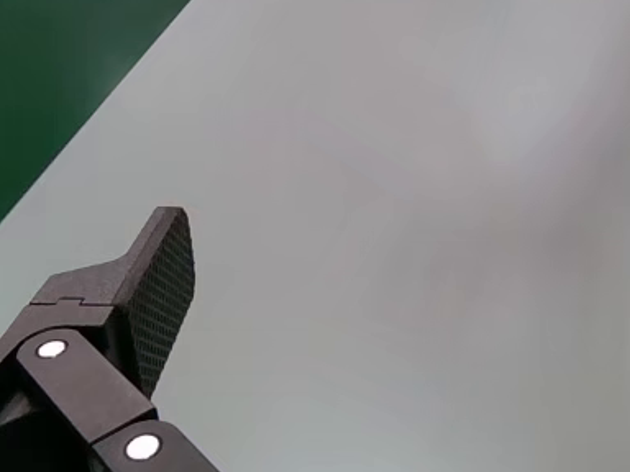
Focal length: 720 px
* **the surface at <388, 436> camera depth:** 0.467 m.
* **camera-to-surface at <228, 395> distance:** 0.465 m.
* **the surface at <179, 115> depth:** 0.552 m.
